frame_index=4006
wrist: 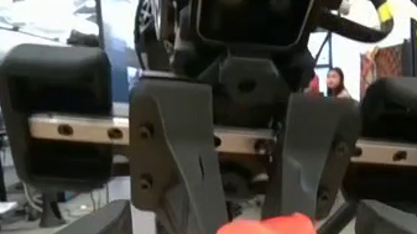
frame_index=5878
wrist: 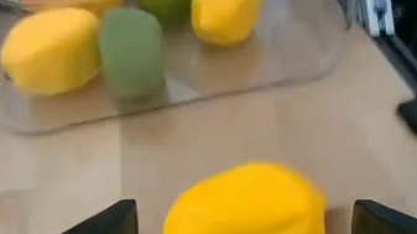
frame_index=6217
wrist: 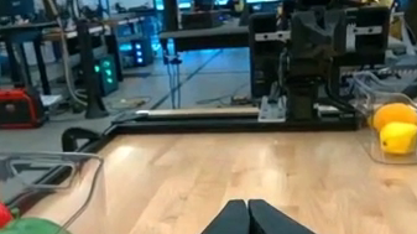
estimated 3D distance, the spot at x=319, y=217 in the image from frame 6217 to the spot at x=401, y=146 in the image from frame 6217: 0.224 meters.
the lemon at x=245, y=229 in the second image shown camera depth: 0.149 meters.
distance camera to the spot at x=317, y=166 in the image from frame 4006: 0.137 meters.
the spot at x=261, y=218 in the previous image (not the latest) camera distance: 0.151 meters.
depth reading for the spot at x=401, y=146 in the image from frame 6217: 0.588 meters.
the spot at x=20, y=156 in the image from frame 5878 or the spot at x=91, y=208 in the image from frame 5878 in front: The spot at x=91, y=208 in the image from frame 5878.
